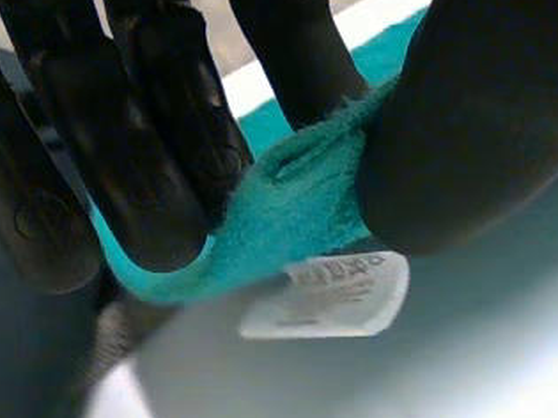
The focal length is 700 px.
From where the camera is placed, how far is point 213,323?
0.898 ft

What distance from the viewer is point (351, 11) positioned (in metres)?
0.75

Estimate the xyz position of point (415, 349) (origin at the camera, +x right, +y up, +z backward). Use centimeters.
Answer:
(4.4, -4.6, -22.3)

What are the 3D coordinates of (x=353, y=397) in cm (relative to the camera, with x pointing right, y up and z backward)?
(2.3, -5.9, -21.4)

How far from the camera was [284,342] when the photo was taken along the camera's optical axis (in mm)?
249

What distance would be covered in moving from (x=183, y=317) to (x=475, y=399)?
12.9cm

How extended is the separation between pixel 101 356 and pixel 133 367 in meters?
0.02

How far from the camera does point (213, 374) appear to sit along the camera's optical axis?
9.75 inches

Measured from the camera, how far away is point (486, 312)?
0.23m

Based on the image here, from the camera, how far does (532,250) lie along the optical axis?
0.24 m

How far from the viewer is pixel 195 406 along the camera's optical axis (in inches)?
9.27

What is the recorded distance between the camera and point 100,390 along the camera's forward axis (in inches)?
10.25

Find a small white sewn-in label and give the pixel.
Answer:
(326, 293)
